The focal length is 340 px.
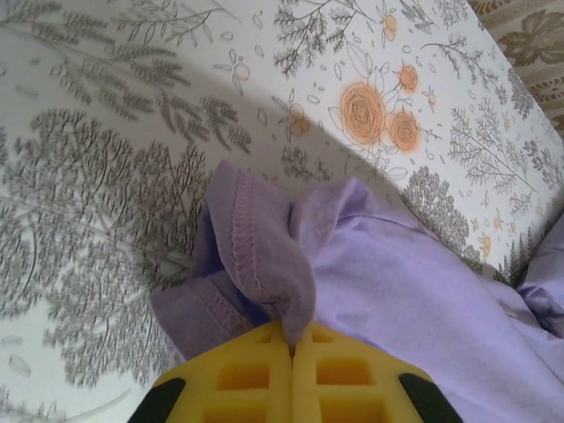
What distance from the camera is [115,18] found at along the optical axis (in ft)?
0.46

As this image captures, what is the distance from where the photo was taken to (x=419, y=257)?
0.696 ft

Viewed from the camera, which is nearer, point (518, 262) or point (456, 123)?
point (456, 123)

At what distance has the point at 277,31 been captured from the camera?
18.3cm

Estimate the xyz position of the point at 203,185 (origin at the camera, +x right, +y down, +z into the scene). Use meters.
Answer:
(-0.038, -0.012, 0.161)

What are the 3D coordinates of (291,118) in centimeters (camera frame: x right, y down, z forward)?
(0.3, -5.1, 18.8)

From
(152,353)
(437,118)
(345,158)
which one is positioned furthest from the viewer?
(437,118)

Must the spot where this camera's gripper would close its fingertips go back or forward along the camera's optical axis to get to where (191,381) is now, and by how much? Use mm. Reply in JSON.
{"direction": "back", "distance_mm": 30}

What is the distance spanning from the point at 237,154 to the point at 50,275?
0.09 meters

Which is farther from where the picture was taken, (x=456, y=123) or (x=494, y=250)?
(x=494, y=250)

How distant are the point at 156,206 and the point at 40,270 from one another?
0.158 feet

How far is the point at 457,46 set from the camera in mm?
277

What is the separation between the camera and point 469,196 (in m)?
0.29

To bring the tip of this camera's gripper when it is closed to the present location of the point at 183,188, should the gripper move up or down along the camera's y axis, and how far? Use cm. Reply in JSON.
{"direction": "up", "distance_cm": 4.5}

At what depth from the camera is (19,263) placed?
12.4 centimetres

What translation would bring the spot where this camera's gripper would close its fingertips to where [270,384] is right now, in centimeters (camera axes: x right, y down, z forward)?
(-0.4, -0.3, -3.1)

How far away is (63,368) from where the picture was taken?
13.1 centimetres

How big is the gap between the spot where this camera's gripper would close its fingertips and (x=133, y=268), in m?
0.08

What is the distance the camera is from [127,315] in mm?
143

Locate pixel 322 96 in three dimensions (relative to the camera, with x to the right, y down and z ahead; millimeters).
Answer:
(22, -67, 200)

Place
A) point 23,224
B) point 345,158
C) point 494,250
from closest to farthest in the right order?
1. point 23,224
2. point 345,158
3. point 494,250

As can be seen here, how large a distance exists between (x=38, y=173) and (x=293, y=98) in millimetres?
124

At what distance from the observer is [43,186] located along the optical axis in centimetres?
12.7

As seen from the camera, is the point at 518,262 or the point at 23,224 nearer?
the point at 23,224

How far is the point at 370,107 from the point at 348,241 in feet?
0.30

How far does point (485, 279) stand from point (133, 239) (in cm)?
26.9

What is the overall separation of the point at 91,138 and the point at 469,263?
0.939 feet
